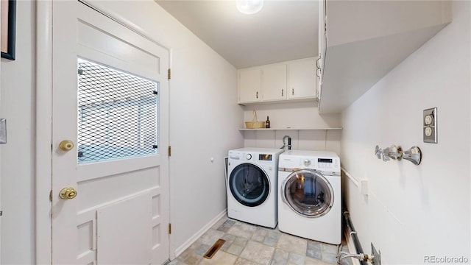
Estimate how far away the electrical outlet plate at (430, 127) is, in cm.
60.5
